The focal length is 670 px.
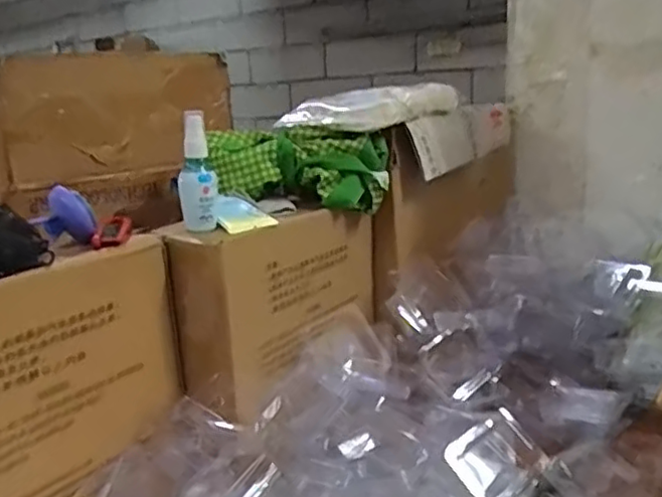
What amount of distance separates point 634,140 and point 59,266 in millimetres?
835

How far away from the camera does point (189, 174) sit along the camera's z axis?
2.241 feet

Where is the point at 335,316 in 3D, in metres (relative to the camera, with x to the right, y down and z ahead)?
(0.006, 0.084, 0.831)

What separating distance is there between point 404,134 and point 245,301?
1.064ft

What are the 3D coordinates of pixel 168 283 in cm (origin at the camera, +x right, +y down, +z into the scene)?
(-16.5, 3.5, 68.3)

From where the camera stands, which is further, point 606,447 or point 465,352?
point 465,352

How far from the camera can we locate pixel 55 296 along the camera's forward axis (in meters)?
0.577

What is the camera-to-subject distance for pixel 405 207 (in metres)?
0.874

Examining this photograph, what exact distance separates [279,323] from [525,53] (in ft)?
2.145

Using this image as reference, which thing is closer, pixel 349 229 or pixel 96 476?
pixel 96 476

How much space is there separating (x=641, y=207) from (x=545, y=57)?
28.1cm

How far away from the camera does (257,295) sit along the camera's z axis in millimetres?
699

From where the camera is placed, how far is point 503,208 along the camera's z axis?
3.411 feet

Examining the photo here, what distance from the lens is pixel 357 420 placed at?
697 millimetres

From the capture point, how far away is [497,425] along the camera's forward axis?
0.700 meters

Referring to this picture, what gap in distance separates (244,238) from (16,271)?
211mm

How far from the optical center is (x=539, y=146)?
1103 millimetres

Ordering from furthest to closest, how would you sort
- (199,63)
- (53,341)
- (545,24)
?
(545,24)
(199,63)
(53,341)

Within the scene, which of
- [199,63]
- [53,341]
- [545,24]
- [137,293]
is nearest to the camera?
[53,341]

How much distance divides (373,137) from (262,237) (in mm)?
208

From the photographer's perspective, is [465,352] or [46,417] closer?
[46,417]

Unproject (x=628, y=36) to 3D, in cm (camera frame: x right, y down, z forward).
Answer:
(43.2, -30.8, 97.5)

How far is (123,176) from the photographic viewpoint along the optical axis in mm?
876
